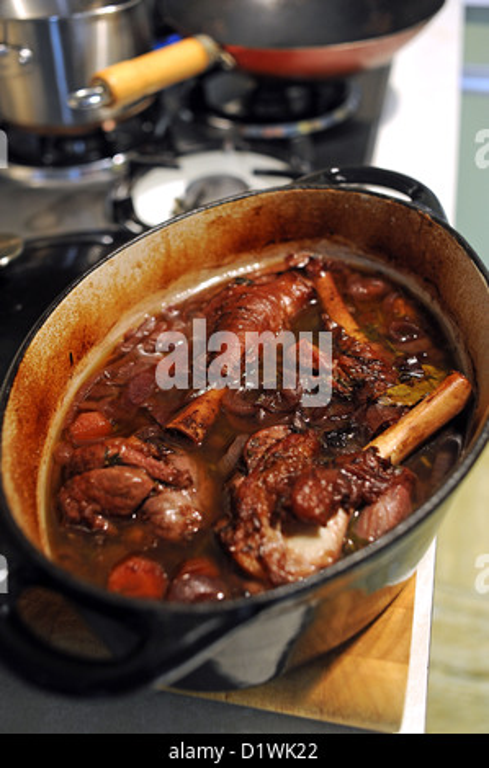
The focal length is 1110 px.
the pot handle at [378, 182] real-world length: 110 mm
the pot handle at [378, 182] depth: 868 mm
